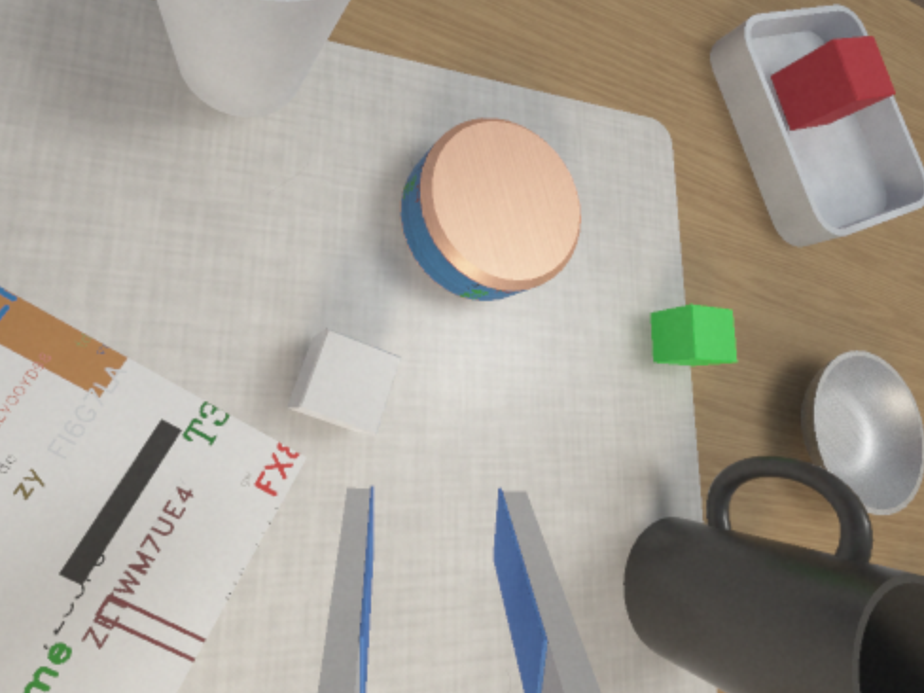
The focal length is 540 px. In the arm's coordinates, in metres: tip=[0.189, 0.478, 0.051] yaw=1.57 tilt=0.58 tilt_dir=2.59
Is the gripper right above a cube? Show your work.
Cube: at (693, 336)
Going straight down, the gripper lands at: (327, 466)
Error right in the picture ≈ 0.183 m
Error up in the picture ≈ 0.064 m
Picture right, in the arm's axes = (cos(yaw), sin(yaw)) = (cos(1.57), sin(1.57)) = (0.001, 1.000)
Picture up, in the arm's axes = (-sin(yaw), cos(yaw)) = (-1.000, 0.001)
Move = error right × picture right + error up × picture up = 0.183 × (0.001, 1.000) + 0.064 × (-1.000, 0.001) = (-0.064, 0.183) m
Goal = tip + move = (0.189, 0.478) + (-0.064, 0.183) = (0.125, 0.661) m
Distance to move = √((-0.064)² + 0.183²) = 0.194 m
Lined up (within 0.02 m)? 0.194 ≥ 0.02, so no
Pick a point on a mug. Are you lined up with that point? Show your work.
Mug: at (811, 625)
Going straight down, the gripper lands at: (327, 466)
Error right in the picture ≈ 0.156 m
Error up in the picture ≈ -0.048 m
Picture right, in the arm's axes = (cos(yaw), sin(yaw)) = (cos(1.57), sin(1.57)) = (0.001, 1.000)
Picture up, in the arm's axes = (-sin(yaw), cos(yaw)) = (-1.000, 0.001)
Move = error right × picture right + error up × picture up = 0.156 × (0.001, 1.000) + (-0.048) × (-1.000, 0.001) = (0.048, 0.156) m
Goal = tip + move = (0.189, 0.478) + (0.048, 0.156) = (0.237, 0.634) m
Distance to move = √(0.048² + 0.156²) = 0.163 m
Lined up (within 0.02 m)? 0.163 ≥ 0.02, so no
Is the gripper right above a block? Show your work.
Block: at (345, 381)
Going straight down, the gripper lands at: (327, 466)
Error right in the picture ≈ -0.001 m
Error up in the picture ≈ 0.036 m
Picture right, in the arm's axes = (cos(yaw), sin(yaw)) = (cos(1.57), sin(1.57)) = (0.001, 1.000)
Picture up, in the arm's axes = (-sin(yaw), cos(yaw)) = (-1.000, 0.001)
Move = error right × picture right + error up × picture up = -0.001 × (0.001, 1.000) + 0.036 × (-1.000, 0.001) = (-0.036, -0.001) m
Goal = tip + move = (0.189, 0.478) + (-0.036, -0.001) = (0.153, 0.477) m
Distance to move = √((-0.036)² + (-0.001)²) = 0.036 m
Lined up (within 0.02 m)? 0.036 ≥ 0.02, so no
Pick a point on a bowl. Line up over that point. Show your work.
Bowl: at (866, 430)
Going straight down, the gripper lands at: (327, 466)
Error right in the picture ≈ 0.343 m
Error up in the picture ≈ 0.015 m
Picture right, in the arm's axes = (cos(yaw), sin(yaw)) = (cos(1.57), sin(1.57)) = (0.001, 1.000)
Picture up, in the arm's axes = (-sin(yaw), cos(yaw)) = (-1.000, 0.001)
Move = error right × picture right + error up × picture up = 0.343 × (0.001, 1.000) + 0.015 × (-1.000, 0.001) = (-0.015, 0.343) m
Goal = tip + move = (0.189, 0.478) + (-0.015, 0.343) = (0.174, 0.821) m
Distance to move = √((-0.015)² + 0.343²) = 0.343 m
Lined up to begin with (within 0.02 m)? 0.343 ≥ 0.02, so no
